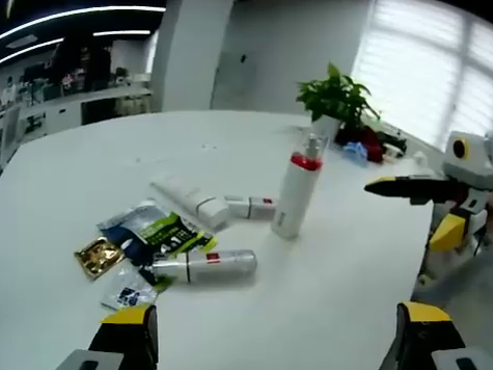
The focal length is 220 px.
- If the tall white bottle located at x=303, y=170 and the potted plant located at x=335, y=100 swapped places, would the tall white bottle located at x=303, y=170 look smaller to the camera afterward?
(A) yes
(B) no
- (A)
- From the middle of the image, which direction, left or right, should a sideways sweep go so that it reaches the border having never met the potted plant?
(A) right
(B) left
- (B)
- Cropping in from just one edge, from which edge, top or bottom, would the tall white bottle located at x=303, y=170 survive longer than the potted plant?
(A) top
(B) bottom
- (A)
- Would cropping away the right half of this picture keep the potted plant in view?
(A) no
(B) yes
- (A)
